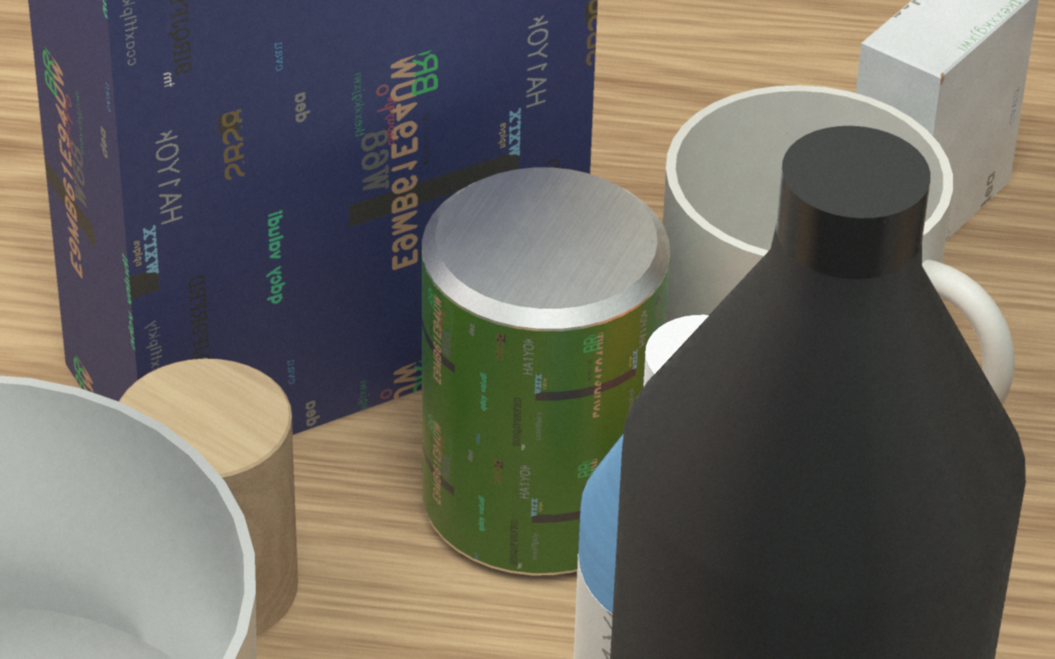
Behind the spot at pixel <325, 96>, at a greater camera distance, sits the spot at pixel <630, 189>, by 18.3 centimetres.
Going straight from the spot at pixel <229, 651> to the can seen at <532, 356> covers 14.2 centimetres.
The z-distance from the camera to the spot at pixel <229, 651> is 81.8 centimetres.
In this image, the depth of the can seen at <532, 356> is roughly 90.8 centimetres.
